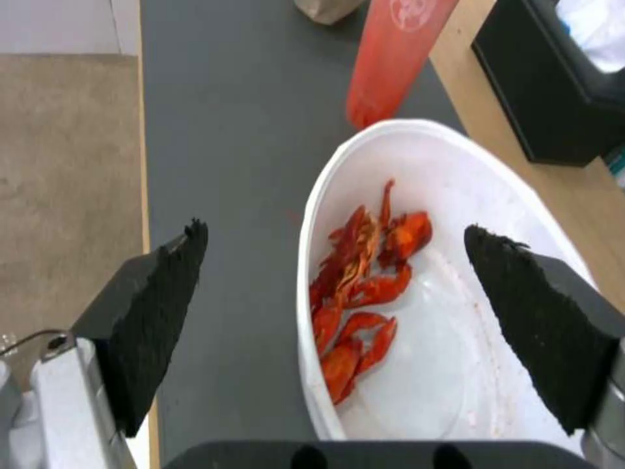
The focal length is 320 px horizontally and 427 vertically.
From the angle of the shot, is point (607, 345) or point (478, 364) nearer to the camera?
point (607, 345)

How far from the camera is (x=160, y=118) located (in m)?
0.30

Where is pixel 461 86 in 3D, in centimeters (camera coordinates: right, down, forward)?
(22.9, -17.0, 48.2)

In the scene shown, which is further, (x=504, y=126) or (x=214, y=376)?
(x=504, y=126)

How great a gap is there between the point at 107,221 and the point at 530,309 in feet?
3.84

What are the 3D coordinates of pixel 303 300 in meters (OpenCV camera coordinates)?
(-0.005, 0.027, 0.171)

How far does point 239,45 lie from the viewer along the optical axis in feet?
1.24

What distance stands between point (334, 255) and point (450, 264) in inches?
4.88

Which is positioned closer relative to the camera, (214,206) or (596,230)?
(214,206)

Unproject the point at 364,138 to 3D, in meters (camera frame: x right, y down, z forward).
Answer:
(0.039, -0.054, 0.238)

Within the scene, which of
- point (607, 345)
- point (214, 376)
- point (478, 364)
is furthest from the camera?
point (478, 364)

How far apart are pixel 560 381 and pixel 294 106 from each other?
12.73 inches

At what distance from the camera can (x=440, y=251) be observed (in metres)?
0.31

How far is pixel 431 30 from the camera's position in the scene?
28.2cm

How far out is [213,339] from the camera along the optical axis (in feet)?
0.78

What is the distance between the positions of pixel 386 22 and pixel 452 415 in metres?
0.26

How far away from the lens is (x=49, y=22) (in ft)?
3.76

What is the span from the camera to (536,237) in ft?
0.84

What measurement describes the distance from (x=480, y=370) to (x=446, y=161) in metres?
0.14

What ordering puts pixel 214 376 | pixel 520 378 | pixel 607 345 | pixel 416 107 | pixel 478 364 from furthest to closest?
pixel 416 107 → pixel 478 364 → pixel 520 378 → pixel 214 376 → pixel 607 345

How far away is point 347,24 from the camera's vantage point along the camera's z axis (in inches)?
18.11

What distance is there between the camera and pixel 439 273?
12.36 inches

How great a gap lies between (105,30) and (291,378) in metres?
1.43
